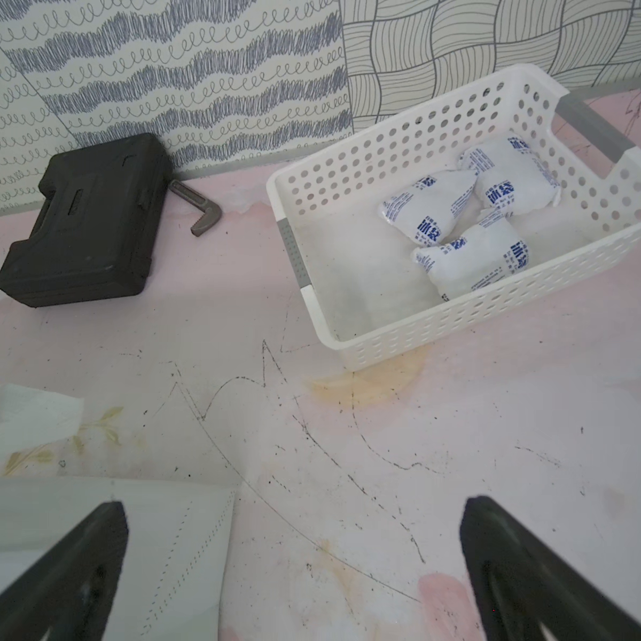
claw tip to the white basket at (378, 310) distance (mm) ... 303
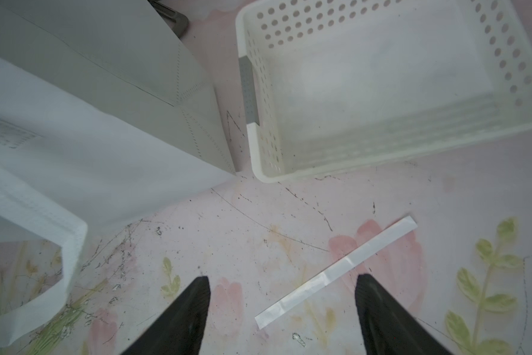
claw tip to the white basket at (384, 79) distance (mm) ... 282
